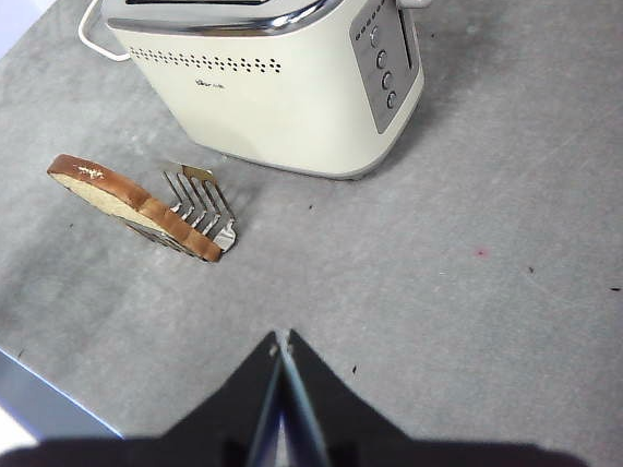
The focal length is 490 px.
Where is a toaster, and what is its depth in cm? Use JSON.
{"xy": [297, 80], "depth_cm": 36.0}
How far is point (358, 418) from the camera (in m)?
0.09
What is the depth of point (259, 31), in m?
0.34
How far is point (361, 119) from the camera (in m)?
0.40
